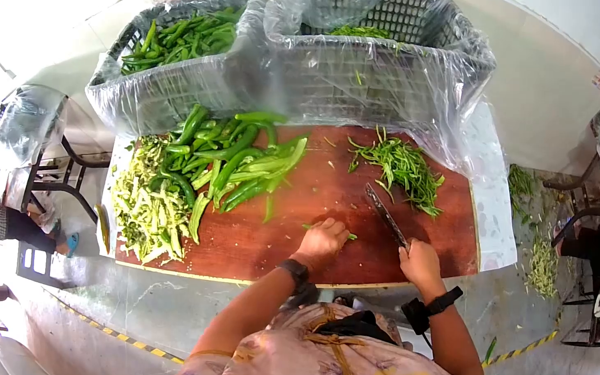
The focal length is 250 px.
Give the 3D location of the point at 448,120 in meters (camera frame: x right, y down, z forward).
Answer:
(0.323, -0.147, 0.469)

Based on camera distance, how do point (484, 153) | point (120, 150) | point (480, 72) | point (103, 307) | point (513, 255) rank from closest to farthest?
point (480, 72)
point (513, 255)
point (484, 153)
point (120, 150)
point (103, 307)

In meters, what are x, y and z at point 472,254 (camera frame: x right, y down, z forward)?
(0.441, 0.166, 0.517)

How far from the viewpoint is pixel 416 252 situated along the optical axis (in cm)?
43.4

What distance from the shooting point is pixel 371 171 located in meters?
0.613

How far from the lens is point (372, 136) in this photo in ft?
2.125

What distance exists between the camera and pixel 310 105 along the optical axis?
0.602 metres

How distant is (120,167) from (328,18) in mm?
795

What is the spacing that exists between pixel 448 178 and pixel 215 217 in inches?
23.65

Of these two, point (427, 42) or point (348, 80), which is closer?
point (348, 80)

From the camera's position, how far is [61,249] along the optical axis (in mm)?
1236

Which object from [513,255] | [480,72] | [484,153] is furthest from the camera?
[484,153]

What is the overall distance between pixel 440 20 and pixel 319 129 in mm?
529

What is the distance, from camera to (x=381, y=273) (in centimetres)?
54.2

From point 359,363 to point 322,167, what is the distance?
46.0 cm

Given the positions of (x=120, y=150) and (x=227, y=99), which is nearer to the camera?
(x=227, y=99)

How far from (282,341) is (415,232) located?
1.395ft

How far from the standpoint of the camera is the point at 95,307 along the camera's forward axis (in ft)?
3.558

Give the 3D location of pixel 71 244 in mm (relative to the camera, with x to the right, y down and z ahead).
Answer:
(-1648, 401, 1228)

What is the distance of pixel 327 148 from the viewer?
639mm

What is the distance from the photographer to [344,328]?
34.7 centimetres

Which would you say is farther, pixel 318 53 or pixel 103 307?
pixel 103 307

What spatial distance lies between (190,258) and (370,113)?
1.913ft
